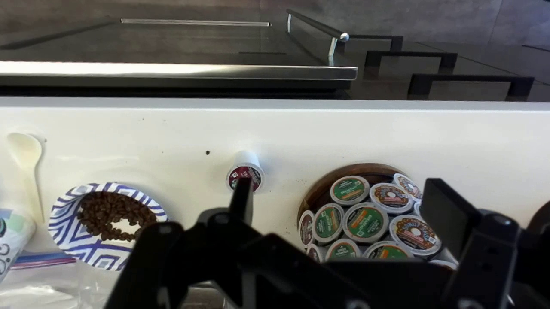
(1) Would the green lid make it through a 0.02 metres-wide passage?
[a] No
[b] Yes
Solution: a
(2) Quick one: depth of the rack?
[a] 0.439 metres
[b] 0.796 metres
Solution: a
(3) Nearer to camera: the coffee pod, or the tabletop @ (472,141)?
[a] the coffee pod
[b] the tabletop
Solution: a
